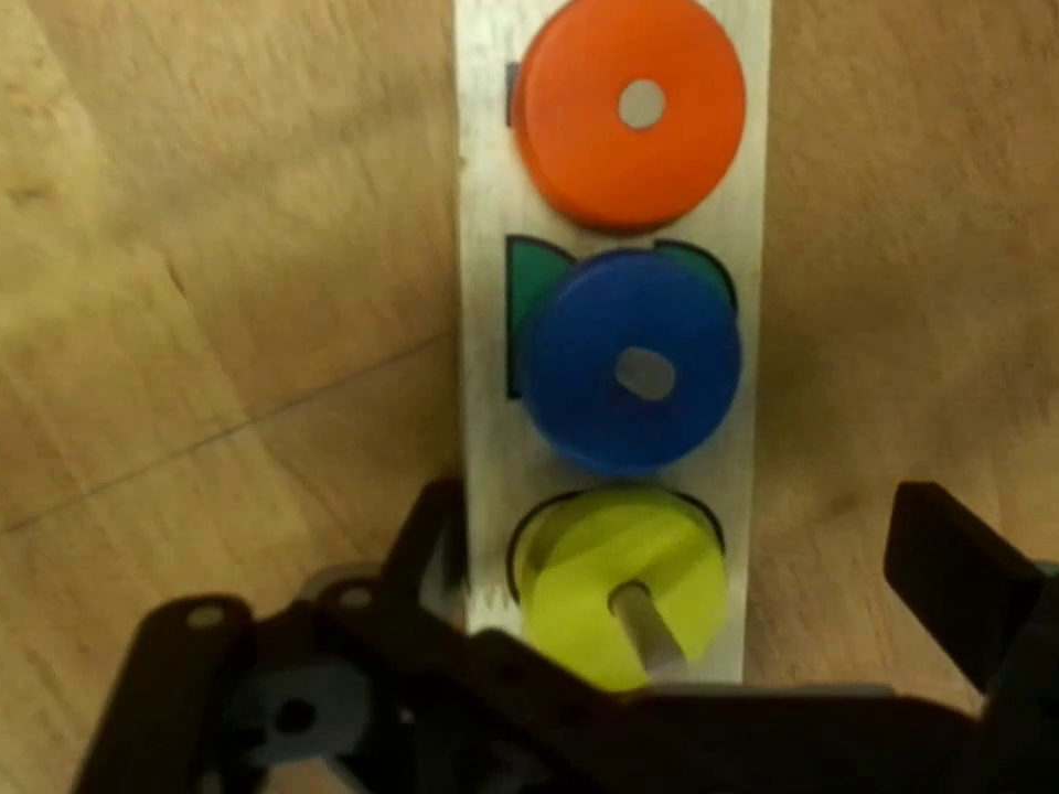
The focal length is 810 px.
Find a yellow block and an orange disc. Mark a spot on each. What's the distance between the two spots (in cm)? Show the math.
Yellow block: pixel (622, 536), depth: about 15.1 cm
Orange disc: pixel (627, 92), depth: about 13.8 cm
Gap in the image plane: about 7.8 cm
Depth gap = 15.1 - 13.8 = 1.3 cm
Straight-line distance = sqrt(gap in the image plane^2 + depth gap^2) = sqrt(7.8^2 + 1.3^2) = 7.9 cm
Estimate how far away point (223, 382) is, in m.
0.150
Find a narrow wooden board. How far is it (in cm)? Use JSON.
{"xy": [519, 475], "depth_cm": 15.7}
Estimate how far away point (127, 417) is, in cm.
14.9
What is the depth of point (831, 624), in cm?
18.1
